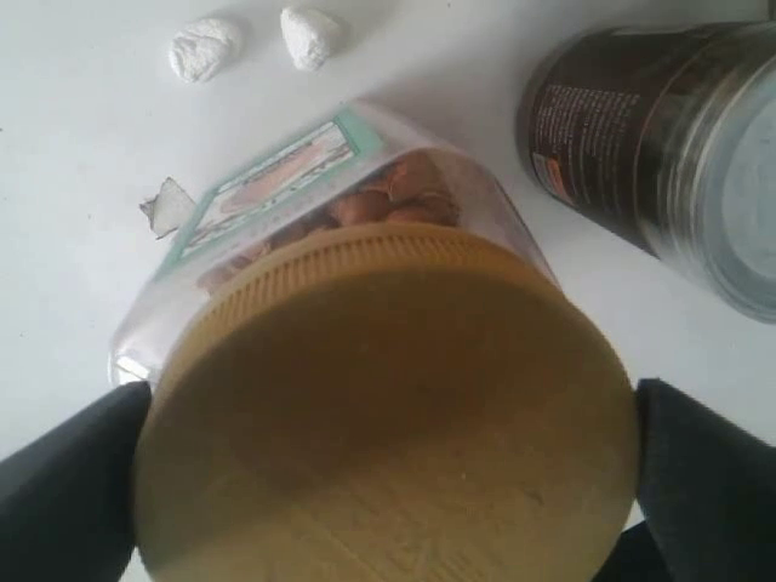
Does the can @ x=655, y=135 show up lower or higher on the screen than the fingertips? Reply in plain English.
The can @ x=655, y=135 is higher in the camera image.
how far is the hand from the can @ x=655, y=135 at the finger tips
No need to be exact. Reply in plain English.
Distance from the claw tips to the can @ x=655, y=135 is estimated at 4 inches.
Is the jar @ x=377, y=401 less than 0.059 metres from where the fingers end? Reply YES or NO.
YES.
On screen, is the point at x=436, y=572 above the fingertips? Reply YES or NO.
NO.
